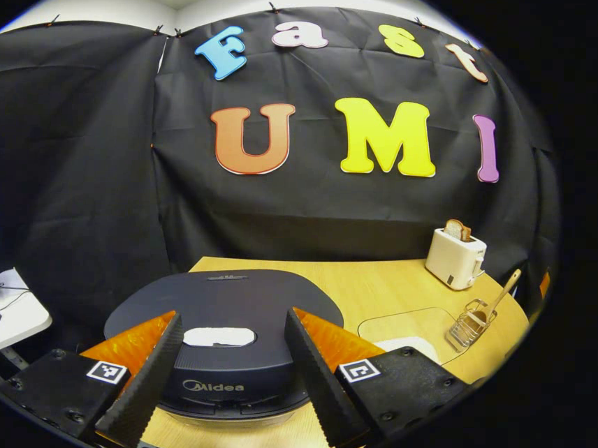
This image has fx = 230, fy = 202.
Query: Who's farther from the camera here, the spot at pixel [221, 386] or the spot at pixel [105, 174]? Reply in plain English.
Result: The spot at pixel [105, 174] sits farther back.
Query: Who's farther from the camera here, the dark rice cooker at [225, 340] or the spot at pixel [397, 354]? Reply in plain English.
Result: The dark rice cooker at [225, 340] sits farther back.
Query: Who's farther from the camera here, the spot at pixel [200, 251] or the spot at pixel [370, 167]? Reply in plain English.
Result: The spot at pixel [200, 251] sits farther back.
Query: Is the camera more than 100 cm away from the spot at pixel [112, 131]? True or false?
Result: false
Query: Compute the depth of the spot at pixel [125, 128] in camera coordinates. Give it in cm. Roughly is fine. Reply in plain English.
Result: It's 61 cm away.
